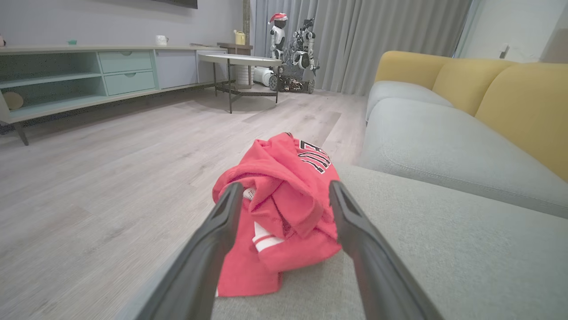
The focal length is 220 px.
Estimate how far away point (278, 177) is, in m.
0.220
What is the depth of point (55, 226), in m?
0.719
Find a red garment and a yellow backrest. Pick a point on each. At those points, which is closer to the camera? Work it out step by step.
Red garment: at (286, 232), depth ~ 22.7 cm
Yellow backrest: at (523, 108), depth ~ 89.8 cm
Comparison: 22.7 < 89.8
Answer: red garment
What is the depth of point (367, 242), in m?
0.071
